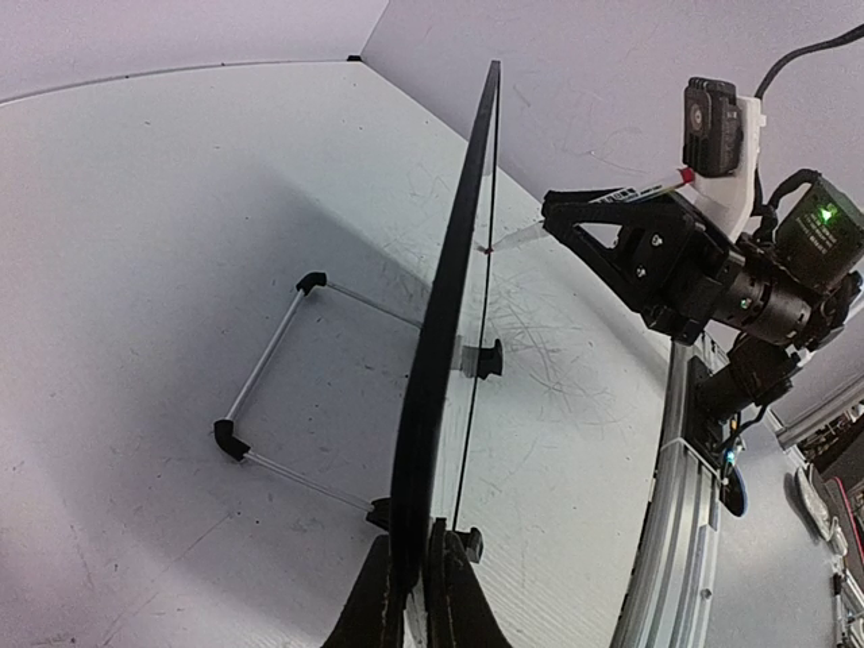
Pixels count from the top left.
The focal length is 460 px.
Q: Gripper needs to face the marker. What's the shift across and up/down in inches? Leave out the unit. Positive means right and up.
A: (5.7, 2.5)
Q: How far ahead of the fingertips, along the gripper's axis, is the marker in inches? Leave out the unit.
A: 6.7
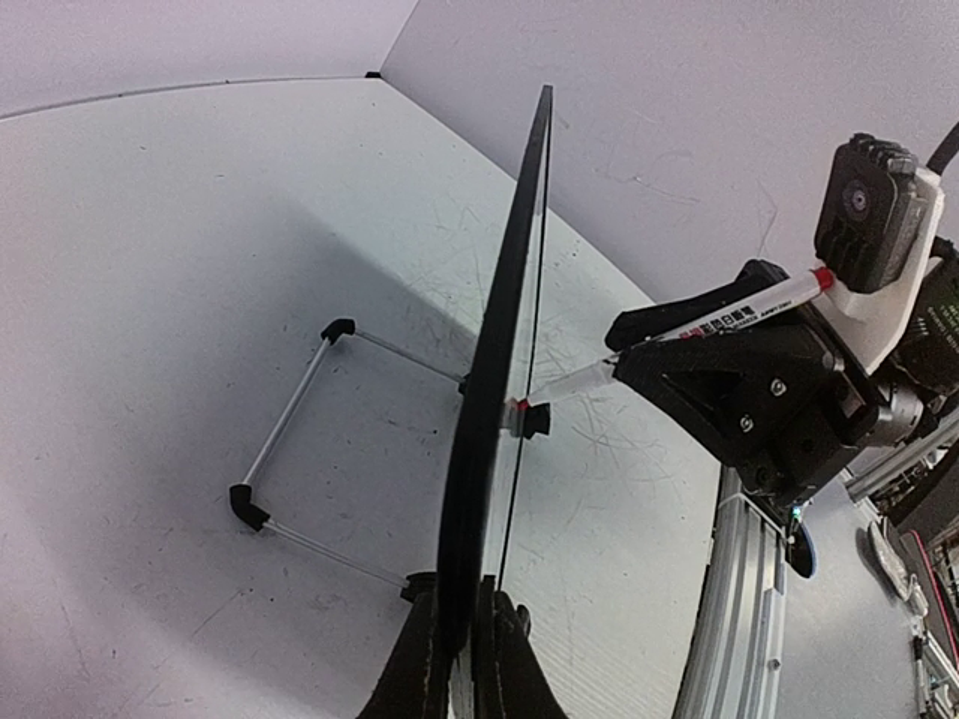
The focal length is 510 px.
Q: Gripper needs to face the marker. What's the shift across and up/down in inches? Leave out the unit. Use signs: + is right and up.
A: (4.6, 1.5)
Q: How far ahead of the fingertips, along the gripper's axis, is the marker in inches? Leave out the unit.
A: 3.5
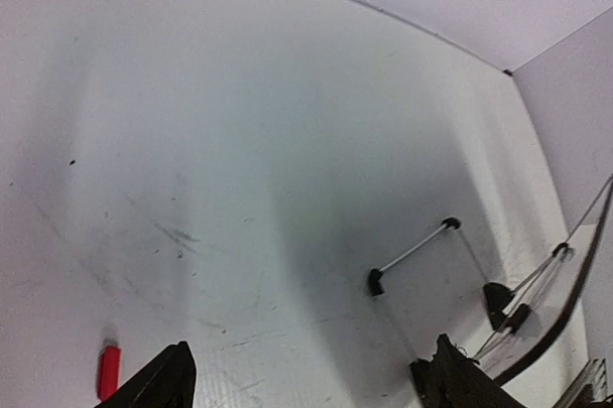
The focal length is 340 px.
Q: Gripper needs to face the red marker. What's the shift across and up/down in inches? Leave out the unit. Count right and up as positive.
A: (-5.3, -3.7)
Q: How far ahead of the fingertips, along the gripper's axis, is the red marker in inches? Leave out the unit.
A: 2.1
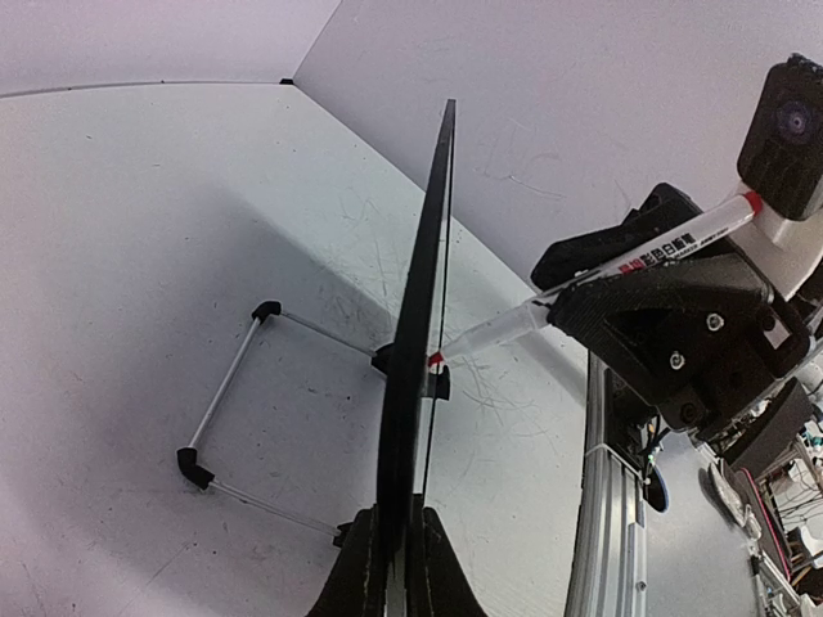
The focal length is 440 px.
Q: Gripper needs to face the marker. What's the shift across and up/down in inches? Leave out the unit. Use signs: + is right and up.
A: (4.2, 2.3)
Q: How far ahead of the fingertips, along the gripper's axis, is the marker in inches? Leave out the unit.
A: 2.3
